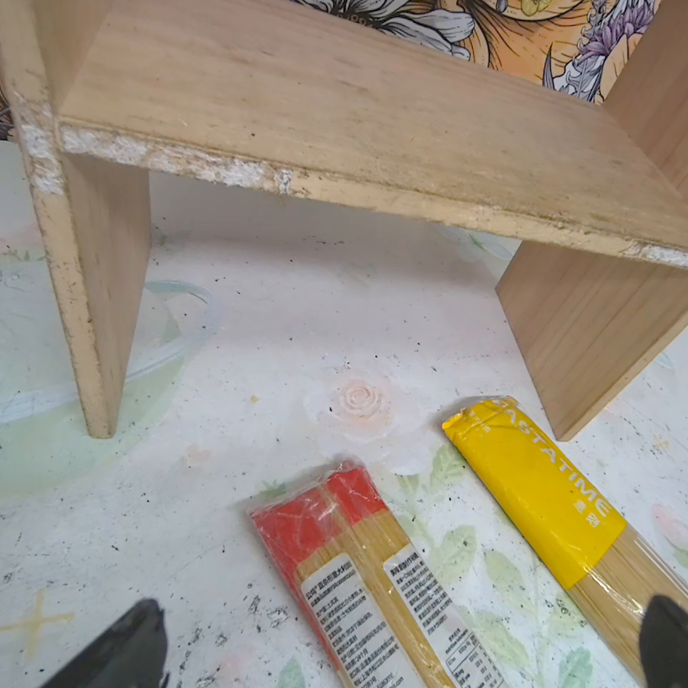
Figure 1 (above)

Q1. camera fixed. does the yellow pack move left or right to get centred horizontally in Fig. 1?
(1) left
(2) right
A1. 1

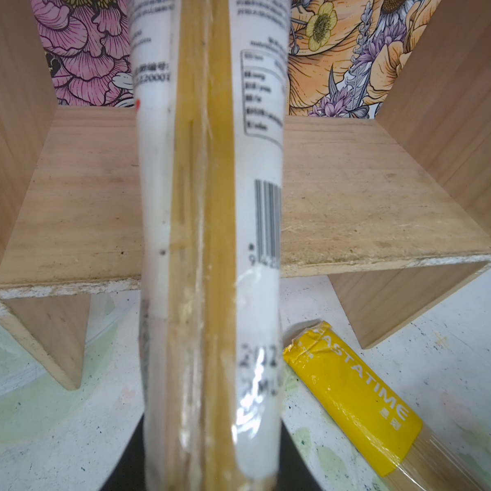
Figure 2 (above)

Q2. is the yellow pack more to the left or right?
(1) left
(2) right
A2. 2

